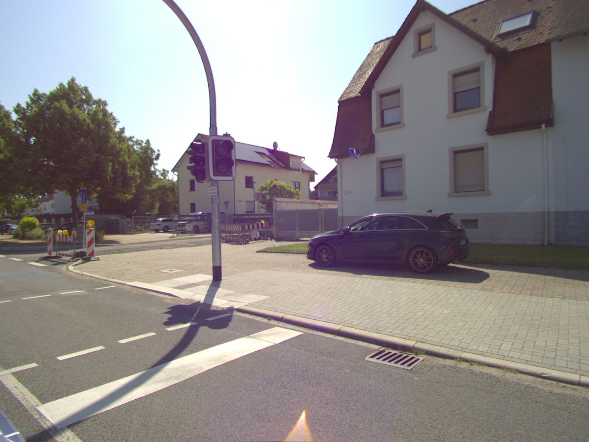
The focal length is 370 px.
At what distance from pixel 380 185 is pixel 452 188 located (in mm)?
3212

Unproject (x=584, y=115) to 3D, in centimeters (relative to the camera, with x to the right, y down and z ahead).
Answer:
(933, -331, 1240)

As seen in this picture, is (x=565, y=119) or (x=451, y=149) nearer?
(x=565, y=119)

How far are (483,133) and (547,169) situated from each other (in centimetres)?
249

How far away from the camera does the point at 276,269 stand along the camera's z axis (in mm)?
10267

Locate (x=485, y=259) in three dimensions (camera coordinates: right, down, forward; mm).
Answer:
(5090, 986, 10147)

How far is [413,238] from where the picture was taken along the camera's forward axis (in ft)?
28.9

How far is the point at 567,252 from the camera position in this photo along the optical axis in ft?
36.3

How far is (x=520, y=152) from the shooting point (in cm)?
1359

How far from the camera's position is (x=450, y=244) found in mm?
8446

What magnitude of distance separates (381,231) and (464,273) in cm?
207

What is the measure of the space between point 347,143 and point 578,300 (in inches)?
524

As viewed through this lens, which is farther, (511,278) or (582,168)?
(582,168)

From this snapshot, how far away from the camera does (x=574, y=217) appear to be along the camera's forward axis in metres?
12.6

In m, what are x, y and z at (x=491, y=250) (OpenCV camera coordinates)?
(6.28, 0.91, 12.12)

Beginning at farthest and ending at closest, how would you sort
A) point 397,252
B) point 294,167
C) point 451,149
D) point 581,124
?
point 294,167 → point 451,149 → point 581,124 → point 397,252

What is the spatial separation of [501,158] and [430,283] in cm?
881

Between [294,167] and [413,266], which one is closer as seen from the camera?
[413,266]

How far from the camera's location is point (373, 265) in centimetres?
1012

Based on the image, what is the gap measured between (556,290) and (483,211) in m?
8.22

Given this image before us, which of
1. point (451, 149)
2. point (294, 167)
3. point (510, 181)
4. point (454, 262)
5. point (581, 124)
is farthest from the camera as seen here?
point (294, 167)

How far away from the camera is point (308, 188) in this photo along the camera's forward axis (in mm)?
53342

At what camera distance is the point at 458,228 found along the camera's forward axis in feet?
28.1
